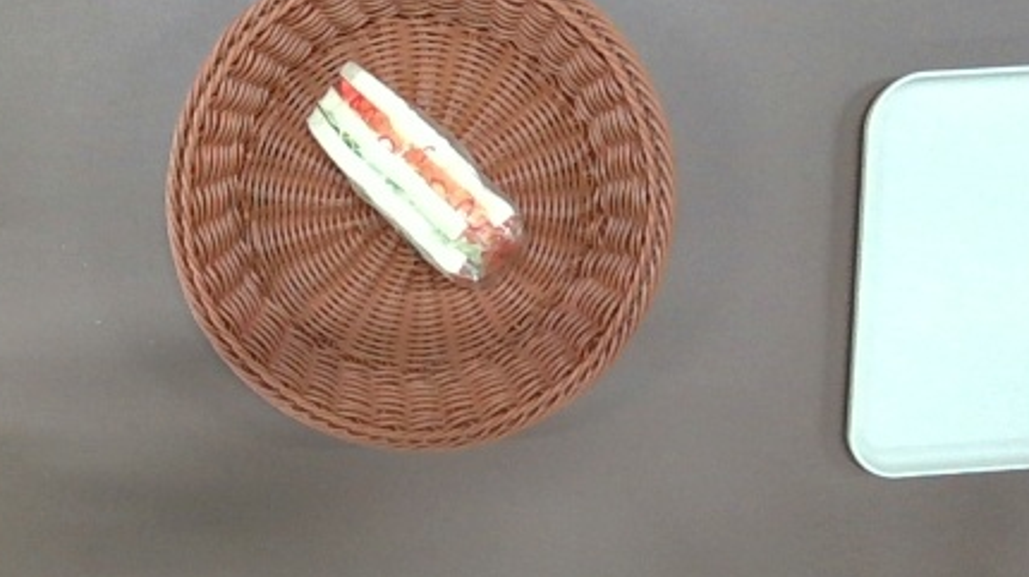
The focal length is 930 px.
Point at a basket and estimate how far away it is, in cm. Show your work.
Location: (314, 298)
Endpoints: (168, 193), (673, 193)
Apparent size = 673 - 168 = 505 px
True size ~ 29.0 cm
Depth = focal length * true size / apparent size = 930 * 29.0 / 505 = 53.4 cm
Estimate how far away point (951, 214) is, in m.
0.592
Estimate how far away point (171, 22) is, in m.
0.563
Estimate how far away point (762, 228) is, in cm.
59.6
